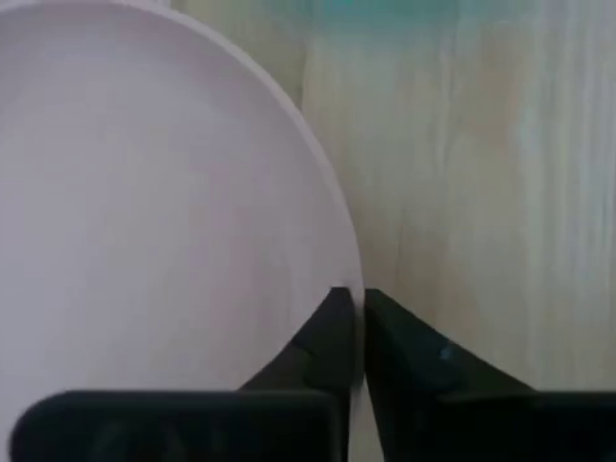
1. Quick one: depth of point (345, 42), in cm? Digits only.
13.1
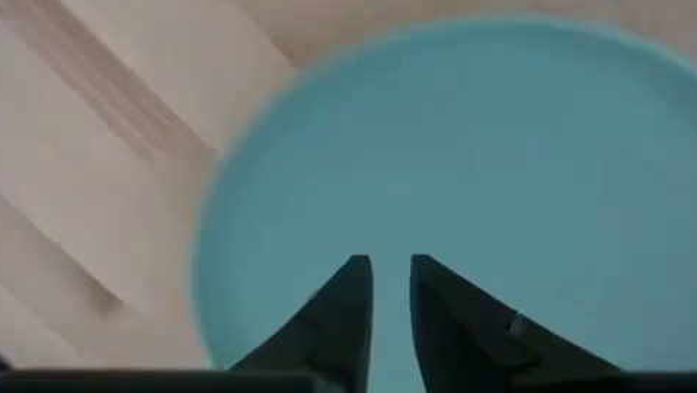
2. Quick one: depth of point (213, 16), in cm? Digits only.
16.8
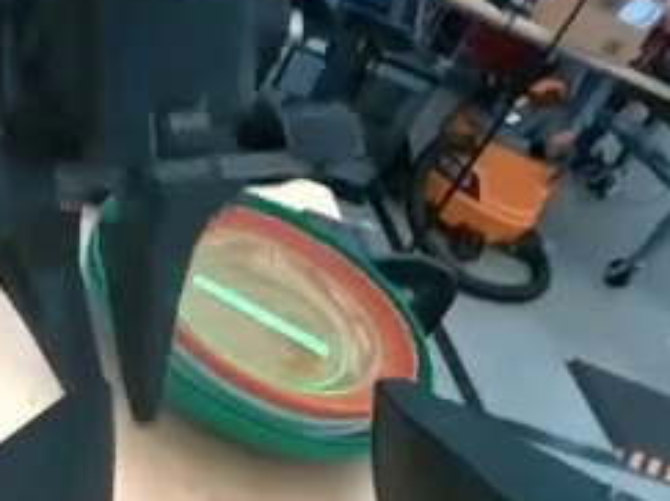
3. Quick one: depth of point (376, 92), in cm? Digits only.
304.9
